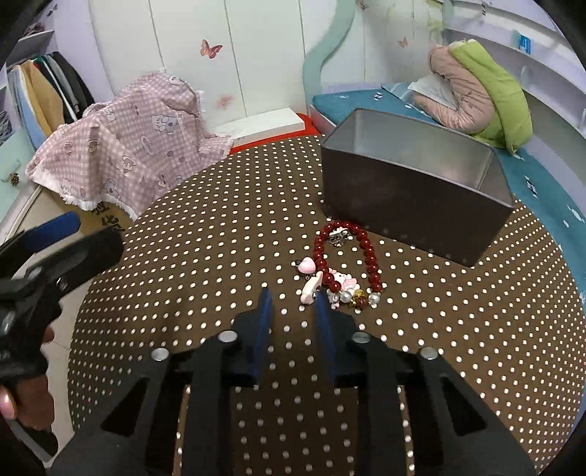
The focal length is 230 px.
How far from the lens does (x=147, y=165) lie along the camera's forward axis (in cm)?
64.7

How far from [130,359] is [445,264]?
26.4cm

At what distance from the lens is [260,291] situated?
157 mm

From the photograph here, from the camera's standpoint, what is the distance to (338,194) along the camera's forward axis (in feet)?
0.551

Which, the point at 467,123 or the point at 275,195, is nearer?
the point at 275,195

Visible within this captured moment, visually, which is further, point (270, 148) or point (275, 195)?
point (270, 148)

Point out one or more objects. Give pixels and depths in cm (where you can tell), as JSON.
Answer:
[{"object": "red bead bracelet", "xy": [370, 256]}, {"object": "round polka-dot table", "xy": [219, 256], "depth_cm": 18.2}, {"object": "pink charms", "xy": [311, 289]}, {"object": "grey metal box", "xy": [414, 190], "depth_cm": 12.8}]

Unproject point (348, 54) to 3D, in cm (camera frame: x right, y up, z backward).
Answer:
(34.3, 112.3, -101.3)

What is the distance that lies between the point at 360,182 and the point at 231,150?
3.408ft

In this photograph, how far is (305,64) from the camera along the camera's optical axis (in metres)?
1.031

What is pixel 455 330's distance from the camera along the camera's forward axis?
0.115 meters

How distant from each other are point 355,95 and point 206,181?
1.295 metres

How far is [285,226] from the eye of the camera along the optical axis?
7.62 inches

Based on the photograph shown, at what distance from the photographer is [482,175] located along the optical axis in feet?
0.514

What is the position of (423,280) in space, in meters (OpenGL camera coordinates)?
(0.096, -0.031, -0.144)

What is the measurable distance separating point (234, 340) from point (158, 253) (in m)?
0.162

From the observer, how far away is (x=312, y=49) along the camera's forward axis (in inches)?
37.98

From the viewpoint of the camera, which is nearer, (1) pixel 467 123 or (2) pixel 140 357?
(2) pixel 140 357
